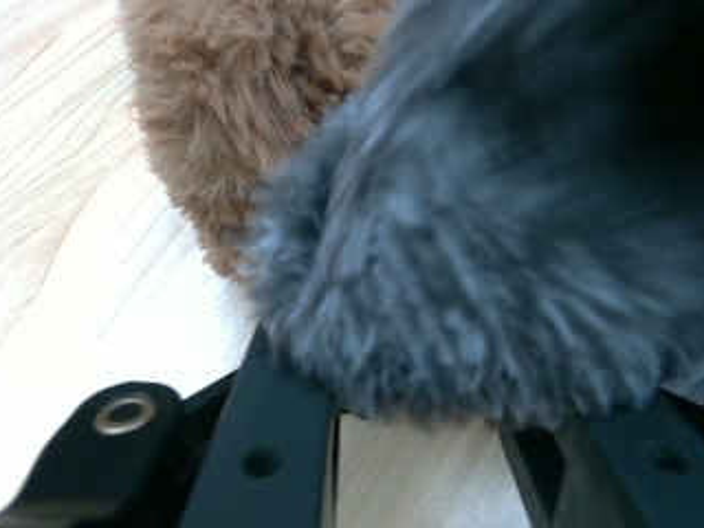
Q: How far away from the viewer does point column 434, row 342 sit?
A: 6.8cm
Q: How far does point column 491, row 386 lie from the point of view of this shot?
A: 6.7cm
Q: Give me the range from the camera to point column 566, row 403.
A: 6.5cm
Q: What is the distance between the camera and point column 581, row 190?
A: 6.2cm
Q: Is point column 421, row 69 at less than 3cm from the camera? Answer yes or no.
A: no
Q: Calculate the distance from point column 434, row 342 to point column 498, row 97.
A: 3.4cm
